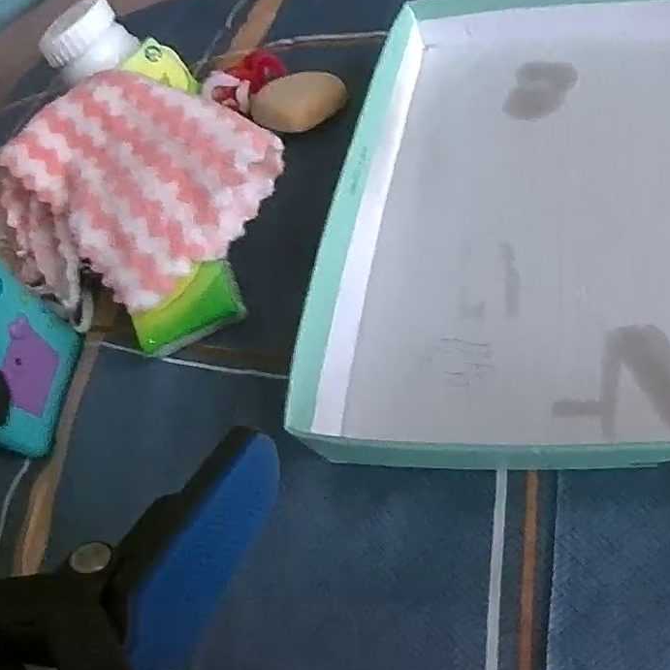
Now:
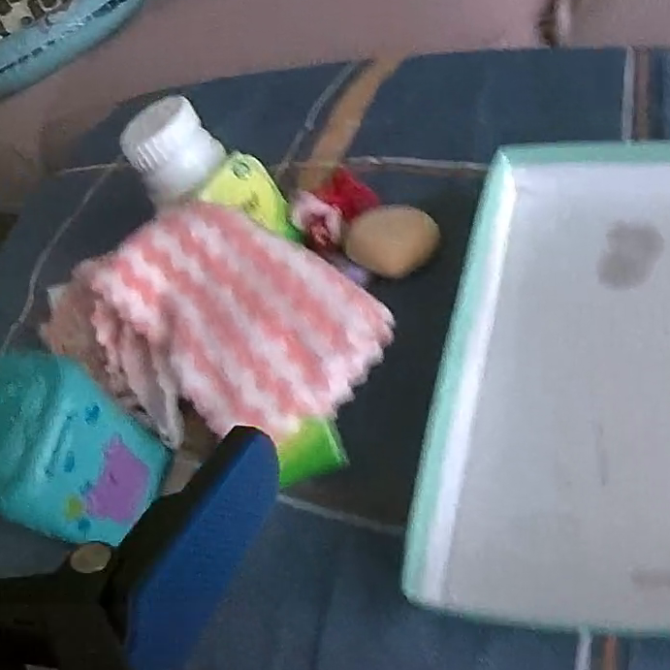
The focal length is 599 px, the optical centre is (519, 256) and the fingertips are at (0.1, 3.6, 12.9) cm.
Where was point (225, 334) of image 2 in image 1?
[121, 186]
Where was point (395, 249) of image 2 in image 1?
[299, 107]
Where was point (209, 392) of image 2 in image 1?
[105, 246]
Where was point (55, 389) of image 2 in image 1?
out of view
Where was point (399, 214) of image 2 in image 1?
[306, 77]
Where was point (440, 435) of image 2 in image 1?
[334, 270]
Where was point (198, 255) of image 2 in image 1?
[100, 117]
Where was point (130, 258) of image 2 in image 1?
[36, 131]
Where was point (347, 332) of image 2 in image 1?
[236, 162]
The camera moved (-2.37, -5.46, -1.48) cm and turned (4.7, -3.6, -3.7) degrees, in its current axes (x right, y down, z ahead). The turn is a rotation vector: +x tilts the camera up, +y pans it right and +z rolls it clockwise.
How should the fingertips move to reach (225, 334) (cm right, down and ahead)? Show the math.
Match in image 1: (121, 186)
Lens distortion: too large to triangulate
Estimated depth ~ 22.9 cm
Right of the camera ~ -12.4 cm
Down from the camera ~ 3.3 cm
Offset = (right, down, depth) - fingertips = (-12.4, 3.3, 22.9) - (0.1, 3.6, 12.9) = (-12.5, -0.3, 10.0) cm
Between the fingers? no
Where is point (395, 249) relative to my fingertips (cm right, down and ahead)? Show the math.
Match in image 1: (299, 107)
Lens distortion: too large to triangulate
Estimated depth ~ 31.1 cm
Right of the camera ~ -6.6 cm
Down from the camera ~ -0.4 cm
Offset = (right, down, depth) - fingertips = (-6.6, -0.4, 31.1) - (0.1, 3.6, 12.9) = (-6.7, -4.0, 18.2) cm
Between the fingers? no
